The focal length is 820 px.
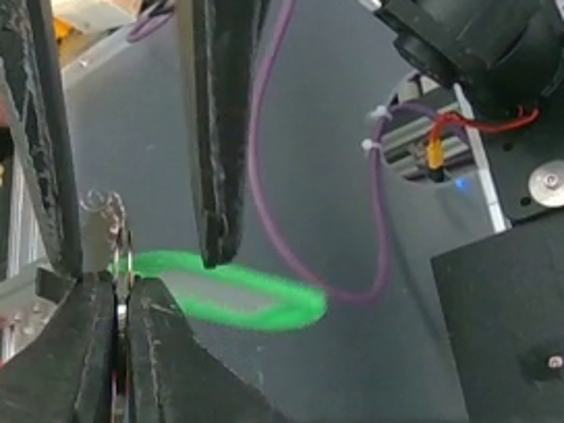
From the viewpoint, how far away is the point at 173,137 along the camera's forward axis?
756 mm

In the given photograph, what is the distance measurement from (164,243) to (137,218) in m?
0.05

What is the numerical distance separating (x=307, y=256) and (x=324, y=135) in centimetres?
9.9

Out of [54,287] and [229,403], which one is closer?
[229,403]

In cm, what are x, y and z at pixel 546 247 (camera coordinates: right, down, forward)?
(15.3, 2.1, 51.5)

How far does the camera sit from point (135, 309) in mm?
120

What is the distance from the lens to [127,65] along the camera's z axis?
2.767 ft

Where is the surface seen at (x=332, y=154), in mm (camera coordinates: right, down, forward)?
(37, -44, 639)

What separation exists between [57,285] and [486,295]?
1.356 ft

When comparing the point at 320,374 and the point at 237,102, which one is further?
the point at 320,374

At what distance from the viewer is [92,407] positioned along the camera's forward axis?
0.289 ft

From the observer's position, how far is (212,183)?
0.13 meters

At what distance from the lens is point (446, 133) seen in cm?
57.0

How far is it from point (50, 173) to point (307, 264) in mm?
501

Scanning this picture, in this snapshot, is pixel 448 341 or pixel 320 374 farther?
pixel 320 374

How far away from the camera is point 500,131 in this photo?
0.55 meters

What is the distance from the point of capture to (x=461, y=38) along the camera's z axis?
0.45 m

